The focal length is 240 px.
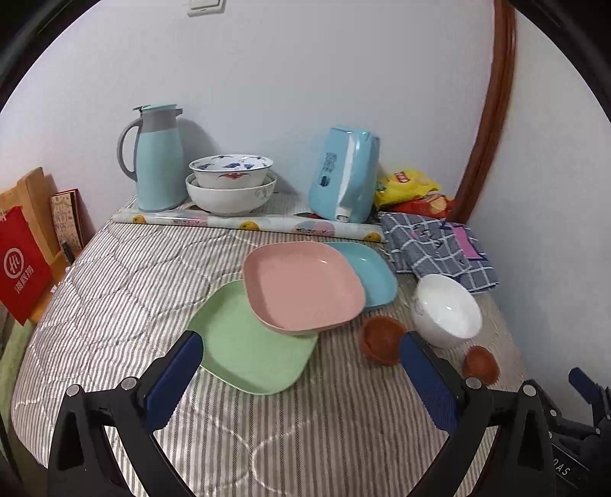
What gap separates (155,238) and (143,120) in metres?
0.256

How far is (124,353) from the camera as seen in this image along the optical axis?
0.722 ft

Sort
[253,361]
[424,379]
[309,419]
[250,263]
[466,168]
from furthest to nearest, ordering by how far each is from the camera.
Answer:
[466,168] > [250,263] > [253,361] > [309,419] > [424,379]

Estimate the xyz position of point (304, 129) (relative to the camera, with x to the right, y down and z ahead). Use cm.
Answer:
(0.7, -32.8, 49.7)

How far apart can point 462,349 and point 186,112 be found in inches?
29.55

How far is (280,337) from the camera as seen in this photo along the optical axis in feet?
0.913

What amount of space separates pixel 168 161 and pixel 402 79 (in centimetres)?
58.4

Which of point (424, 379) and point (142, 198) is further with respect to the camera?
point (142, 198)

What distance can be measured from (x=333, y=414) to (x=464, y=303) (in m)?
0.266

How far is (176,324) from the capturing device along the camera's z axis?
0.891 ft

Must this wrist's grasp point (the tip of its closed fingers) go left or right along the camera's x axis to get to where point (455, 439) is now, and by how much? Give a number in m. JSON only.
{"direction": "right", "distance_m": 0.044}

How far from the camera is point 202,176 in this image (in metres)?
0.390

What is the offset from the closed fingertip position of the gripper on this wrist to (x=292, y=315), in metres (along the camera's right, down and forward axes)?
(-0.011, 0.025, 0.146)

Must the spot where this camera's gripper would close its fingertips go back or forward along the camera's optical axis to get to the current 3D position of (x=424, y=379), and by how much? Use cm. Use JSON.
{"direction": "back", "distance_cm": 5.0}

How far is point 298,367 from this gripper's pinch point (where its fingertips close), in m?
0.143

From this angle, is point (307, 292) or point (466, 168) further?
point (466, 168)

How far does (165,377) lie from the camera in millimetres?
70

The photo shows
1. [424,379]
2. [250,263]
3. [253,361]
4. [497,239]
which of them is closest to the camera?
[424,379]

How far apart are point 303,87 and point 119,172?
1.813ft

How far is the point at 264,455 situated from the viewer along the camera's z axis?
174mm

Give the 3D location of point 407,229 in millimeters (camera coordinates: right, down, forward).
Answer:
(208, -71, 427)

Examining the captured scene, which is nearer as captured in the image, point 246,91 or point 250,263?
point 250,263

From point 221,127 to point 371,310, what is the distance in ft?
1.696

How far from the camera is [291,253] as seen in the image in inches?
12.99

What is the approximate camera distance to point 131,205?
46.6cm

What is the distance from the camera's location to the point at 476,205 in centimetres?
57.6

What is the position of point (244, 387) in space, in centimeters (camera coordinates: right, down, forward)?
(-6.1, 12.9, 22.2)
